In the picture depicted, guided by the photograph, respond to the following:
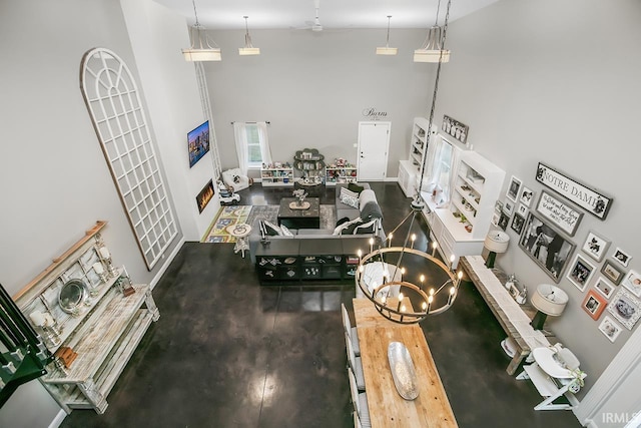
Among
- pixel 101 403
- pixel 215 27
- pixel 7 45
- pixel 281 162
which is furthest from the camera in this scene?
pixel 281 162

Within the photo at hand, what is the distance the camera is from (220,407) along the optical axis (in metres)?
4.01

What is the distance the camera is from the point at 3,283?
3.11 meters

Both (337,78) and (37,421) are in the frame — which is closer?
(37,421)

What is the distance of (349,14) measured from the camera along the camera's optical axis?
20.5ft

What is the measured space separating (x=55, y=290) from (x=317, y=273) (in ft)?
12.7

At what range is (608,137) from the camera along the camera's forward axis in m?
3.35

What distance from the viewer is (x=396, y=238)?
7270 mm

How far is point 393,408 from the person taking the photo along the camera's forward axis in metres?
3.14

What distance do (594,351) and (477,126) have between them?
4141 millimetres

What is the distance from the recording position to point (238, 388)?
4.23 m

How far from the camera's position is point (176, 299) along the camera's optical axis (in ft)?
18.6

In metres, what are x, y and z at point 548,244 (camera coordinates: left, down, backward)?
(-3.19, 0.42, -4.29)

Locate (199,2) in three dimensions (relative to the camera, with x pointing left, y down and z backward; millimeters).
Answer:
(2029, -3553, -5148)

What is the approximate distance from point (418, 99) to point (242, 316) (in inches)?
300

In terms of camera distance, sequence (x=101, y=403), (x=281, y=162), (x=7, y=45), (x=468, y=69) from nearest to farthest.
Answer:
(x=7, y=45)
(x=101, y=403)
(x=468, y=69)
(x=281, y=162)

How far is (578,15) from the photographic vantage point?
3.68 m

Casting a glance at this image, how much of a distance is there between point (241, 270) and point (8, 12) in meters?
4.84

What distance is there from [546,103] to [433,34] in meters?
4.90

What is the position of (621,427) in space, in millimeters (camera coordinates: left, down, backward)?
(-3137, 2224, -3191)

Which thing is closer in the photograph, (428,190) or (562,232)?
(562,232)

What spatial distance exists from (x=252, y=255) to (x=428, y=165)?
5.33 meters

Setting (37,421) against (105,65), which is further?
(105,65)
